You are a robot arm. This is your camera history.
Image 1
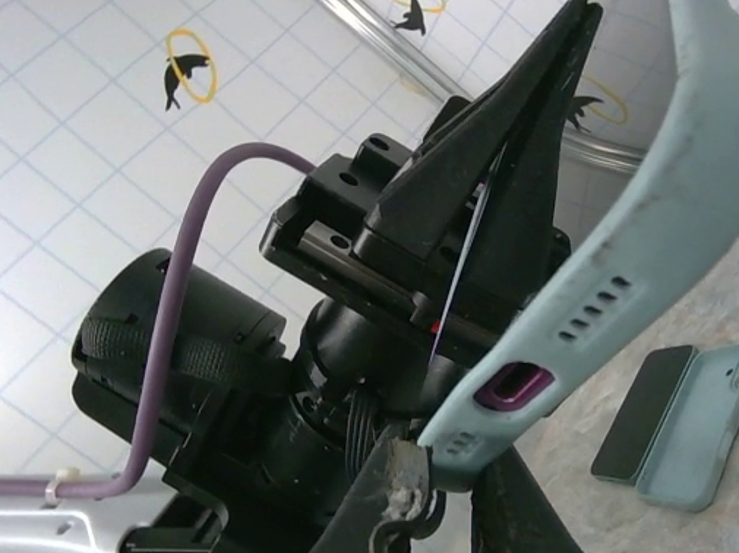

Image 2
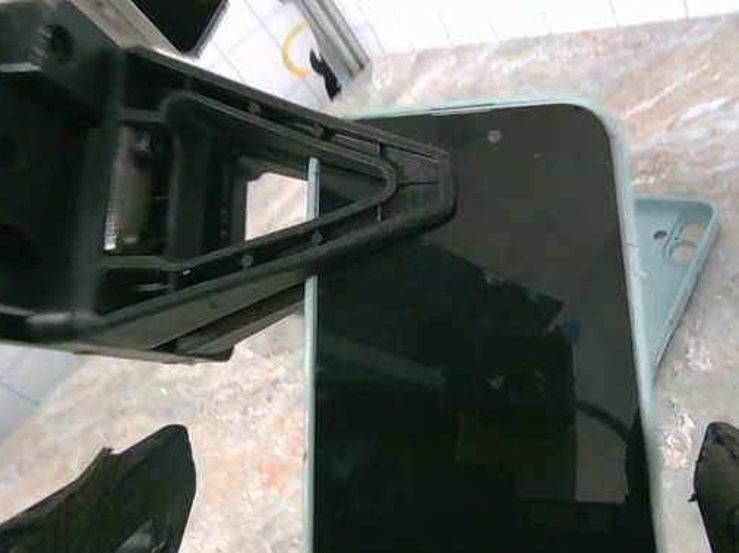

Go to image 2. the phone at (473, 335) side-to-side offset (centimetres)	right by 0.6
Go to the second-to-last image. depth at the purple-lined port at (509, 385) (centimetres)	7.3
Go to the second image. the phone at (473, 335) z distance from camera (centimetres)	12.2
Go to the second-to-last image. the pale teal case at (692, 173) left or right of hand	right
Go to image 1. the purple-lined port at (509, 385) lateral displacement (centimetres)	right by 0.8
